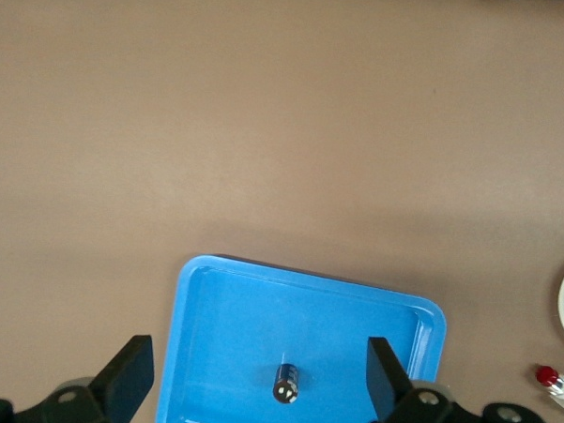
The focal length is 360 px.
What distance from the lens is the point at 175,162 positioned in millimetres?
479

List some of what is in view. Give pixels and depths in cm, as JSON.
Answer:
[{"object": "capacitor", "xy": [286, 384], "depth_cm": 43.1}]

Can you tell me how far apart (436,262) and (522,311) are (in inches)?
4.90

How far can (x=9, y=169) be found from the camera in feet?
1.625

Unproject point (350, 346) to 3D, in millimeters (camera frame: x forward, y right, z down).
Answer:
(469, 89, 176)

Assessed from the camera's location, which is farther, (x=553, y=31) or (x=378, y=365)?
(x=553, y=31)

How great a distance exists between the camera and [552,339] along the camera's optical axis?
45.1 cm

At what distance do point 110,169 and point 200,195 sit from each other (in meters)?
0.128

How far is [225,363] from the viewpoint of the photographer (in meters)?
0.481

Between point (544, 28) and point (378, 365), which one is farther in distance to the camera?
point (544, 28)

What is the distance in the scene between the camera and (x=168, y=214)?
1.580 ft

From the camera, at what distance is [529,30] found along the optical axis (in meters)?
0.443

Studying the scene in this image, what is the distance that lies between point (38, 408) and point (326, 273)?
38.8 centimetres

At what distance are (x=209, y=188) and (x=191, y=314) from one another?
16.8 cm

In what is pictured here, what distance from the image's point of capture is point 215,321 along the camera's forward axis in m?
0.480

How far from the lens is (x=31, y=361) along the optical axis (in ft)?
1.648

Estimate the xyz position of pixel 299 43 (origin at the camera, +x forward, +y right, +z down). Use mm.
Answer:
(463, 23, -212)
